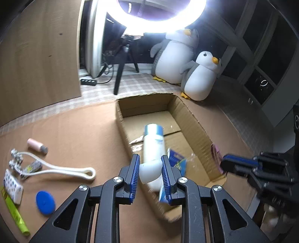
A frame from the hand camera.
Who's closer to the camera, the tripod seen at column 119, row 73 or the white roller seen at column 61, row 169?
[A] the tripod
[B] the white roller
[B]
Which object has the greater depth, the cardboard box seen at column 190, row 120 or the white bottle seen at column 153, row 146?
[A] the cardboard box
[B] the white bottle
[A]
Let me know the depth of the brown mat seen at column 84, row 131.
[A] 0.541 m
[B] 0.366 m
[C] 0.248 m
[C]
Could you estimate how far the blue packet seen at column 176, row 159 is from the camera?
[A] 0.506 m
[B] 0.109 m
[C] 0.235 m
[C]
Find the depth of the surface at column 137, row 43.
[A] 0.145 m
[B] 0.204 m
[C] 0.286 m
[D] 0.401 m
[D]
